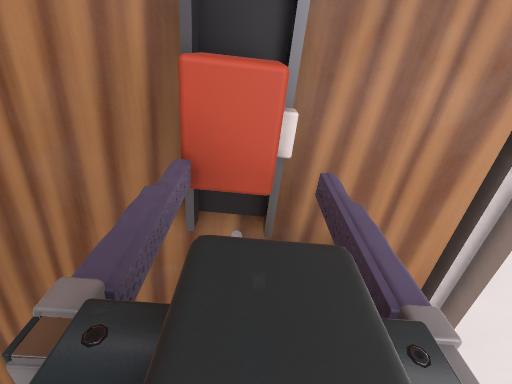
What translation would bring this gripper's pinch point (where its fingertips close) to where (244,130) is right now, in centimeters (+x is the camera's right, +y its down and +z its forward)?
(-0.6, -2.7, -1.5)

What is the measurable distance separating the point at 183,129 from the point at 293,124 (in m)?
0.07

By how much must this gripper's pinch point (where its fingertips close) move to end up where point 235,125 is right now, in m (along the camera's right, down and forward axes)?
(-0.011, -0.030, -0.016)

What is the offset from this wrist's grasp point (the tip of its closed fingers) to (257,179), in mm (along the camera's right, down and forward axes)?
(2, 1, 0)

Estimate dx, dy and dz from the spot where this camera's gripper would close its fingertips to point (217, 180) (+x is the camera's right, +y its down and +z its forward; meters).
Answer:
(-0.024, 0.001, 0.001)

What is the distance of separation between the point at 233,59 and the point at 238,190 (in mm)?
77

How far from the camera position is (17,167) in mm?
262

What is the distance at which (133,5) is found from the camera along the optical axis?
0.20 metres

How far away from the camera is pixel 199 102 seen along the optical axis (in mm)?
146

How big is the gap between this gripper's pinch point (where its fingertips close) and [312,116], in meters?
0.10

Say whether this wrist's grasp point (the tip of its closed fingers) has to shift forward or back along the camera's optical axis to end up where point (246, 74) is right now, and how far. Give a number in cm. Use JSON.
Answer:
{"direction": "back", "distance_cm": 2.9}

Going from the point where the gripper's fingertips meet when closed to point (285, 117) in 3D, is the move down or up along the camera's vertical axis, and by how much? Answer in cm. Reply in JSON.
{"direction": "up", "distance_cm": 3.6}

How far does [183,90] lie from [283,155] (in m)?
0.07

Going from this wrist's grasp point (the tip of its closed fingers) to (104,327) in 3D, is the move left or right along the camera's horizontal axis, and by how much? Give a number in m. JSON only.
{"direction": "left", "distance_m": 0.031}

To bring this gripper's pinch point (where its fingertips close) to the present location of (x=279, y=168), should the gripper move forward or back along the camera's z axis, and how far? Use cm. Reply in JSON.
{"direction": "forward", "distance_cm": 6.2}

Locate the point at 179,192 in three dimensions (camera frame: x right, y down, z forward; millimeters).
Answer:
(-40, 0, 139)

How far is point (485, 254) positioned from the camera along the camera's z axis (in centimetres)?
29.9

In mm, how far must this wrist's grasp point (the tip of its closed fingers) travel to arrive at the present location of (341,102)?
120

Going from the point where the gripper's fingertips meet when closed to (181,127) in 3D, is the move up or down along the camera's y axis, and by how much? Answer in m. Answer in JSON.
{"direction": "up", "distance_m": 0.029}

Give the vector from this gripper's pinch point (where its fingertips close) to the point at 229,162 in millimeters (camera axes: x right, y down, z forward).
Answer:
(-16, -9, -5)
